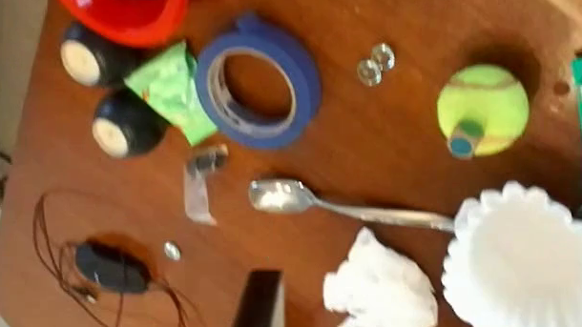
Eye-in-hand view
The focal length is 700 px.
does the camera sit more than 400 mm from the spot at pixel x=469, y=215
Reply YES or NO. YES
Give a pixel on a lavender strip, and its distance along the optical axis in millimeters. I can't answer that: there isn't a lavender strip in the photo.
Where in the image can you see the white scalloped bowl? x=530, y=260
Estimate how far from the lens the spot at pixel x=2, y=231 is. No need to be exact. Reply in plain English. That's 1011 mm.
